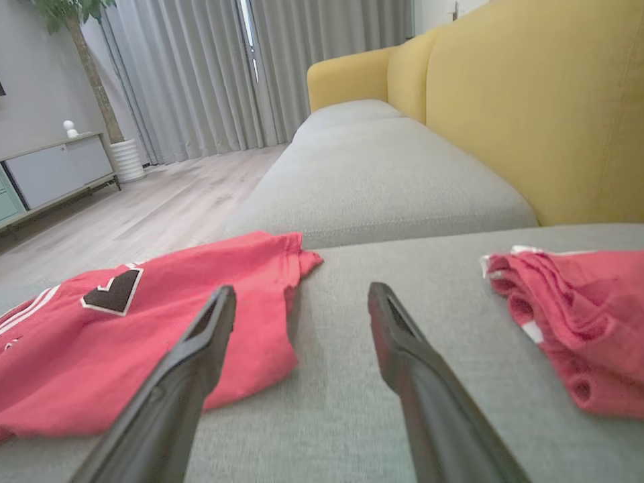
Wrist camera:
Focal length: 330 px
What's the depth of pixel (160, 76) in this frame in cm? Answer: 336.6 cm
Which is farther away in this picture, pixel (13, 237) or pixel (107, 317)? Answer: pixel (13, 237)
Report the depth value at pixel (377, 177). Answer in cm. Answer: 66.6 cm
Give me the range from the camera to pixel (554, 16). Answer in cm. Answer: 54.0 cm
